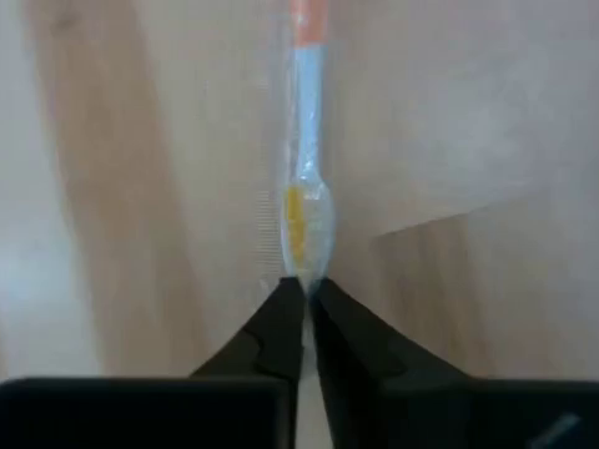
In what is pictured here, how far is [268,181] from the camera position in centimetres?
11.2

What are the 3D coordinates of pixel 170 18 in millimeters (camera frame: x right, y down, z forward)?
(-38, -61, 118)

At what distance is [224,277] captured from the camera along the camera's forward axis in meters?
0.114

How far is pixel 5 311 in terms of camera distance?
0.124 metres

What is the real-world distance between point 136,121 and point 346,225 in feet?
0.227

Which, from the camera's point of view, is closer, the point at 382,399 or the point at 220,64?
the point at 382,399

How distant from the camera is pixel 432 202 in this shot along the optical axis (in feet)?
0.349

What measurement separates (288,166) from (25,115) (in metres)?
0.088

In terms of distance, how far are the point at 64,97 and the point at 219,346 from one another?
0.091m

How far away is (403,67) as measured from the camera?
108 millimetres

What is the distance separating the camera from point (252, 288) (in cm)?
11.3

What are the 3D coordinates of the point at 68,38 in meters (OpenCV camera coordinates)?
(-0.073, -0.059, 0.122)

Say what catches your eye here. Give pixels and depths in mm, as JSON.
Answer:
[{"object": "brush", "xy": [306, 100], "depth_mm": 111}]

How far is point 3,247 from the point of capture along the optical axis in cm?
12.4

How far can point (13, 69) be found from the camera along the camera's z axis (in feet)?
0.410

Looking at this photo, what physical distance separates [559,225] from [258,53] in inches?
3.52

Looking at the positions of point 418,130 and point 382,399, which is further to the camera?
point 418,130

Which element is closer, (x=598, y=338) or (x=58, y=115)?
(x=598, y=338)
